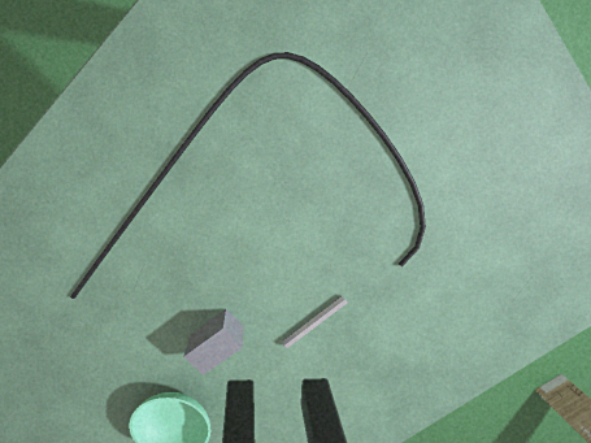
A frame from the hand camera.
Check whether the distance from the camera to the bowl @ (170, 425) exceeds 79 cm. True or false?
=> false
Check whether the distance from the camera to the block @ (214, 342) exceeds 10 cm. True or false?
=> true
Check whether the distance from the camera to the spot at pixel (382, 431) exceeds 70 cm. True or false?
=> false
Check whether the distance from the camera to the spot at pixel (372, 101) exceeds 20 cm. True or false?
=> true
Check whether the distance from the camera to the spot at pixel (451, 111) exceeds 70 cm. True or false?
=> false
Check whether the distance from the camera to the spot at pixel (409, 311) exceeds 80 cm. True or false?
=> false
